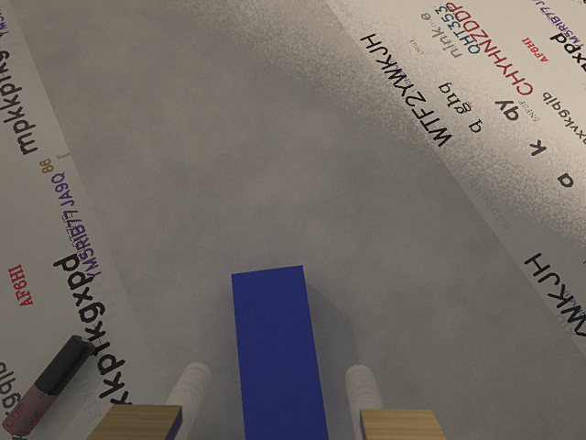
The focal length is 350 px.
(1) Compute the left/right, up/down and forward/back components of the move to the battery, in the hand frame. Report lengths in millimeters. Roughly is fine.
Solution: 123 millimetres left, then 34 millimetres down, then 41 millimetres forward
(2) Which of the block or the spot at pixel <437, 366> is nearest the gripper's fingertips?
Solution: the block
(3) Align with the spot at pixel <374, 317>: left or right?
Solution: right
